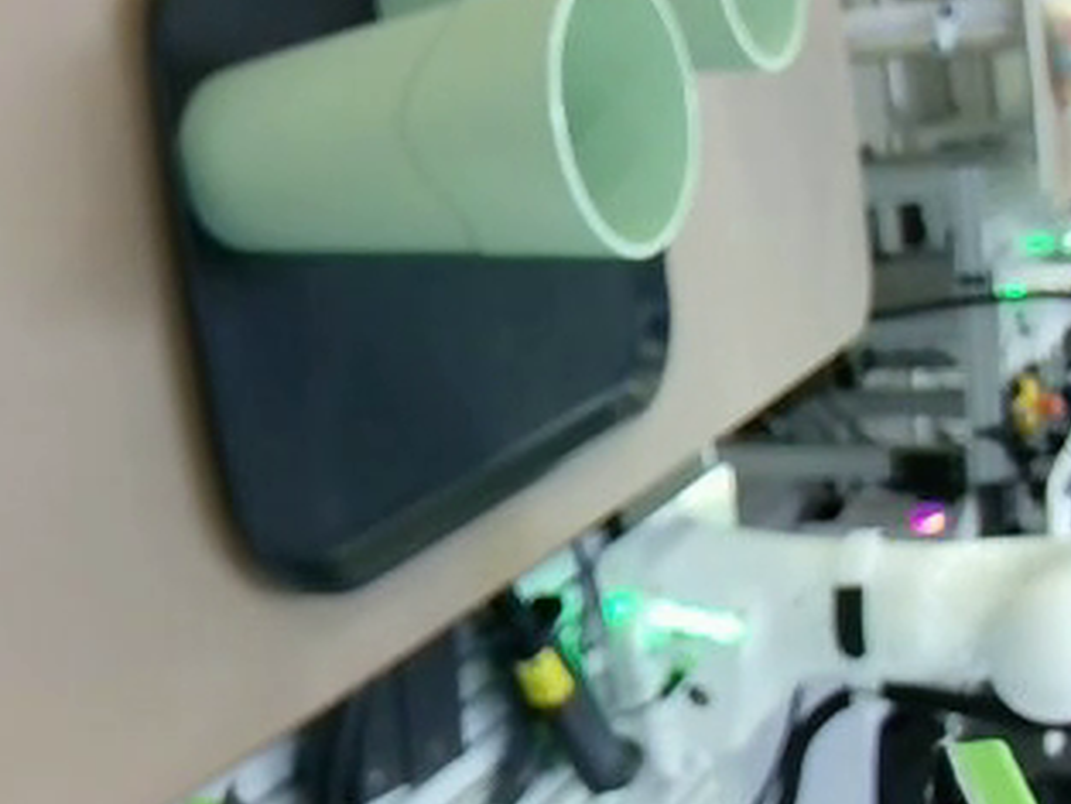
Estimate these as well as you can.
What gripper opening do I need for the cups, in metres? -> about 0.075 m
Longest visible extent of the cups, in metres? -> about 0.173 m
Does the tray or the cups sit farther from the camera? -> the tray
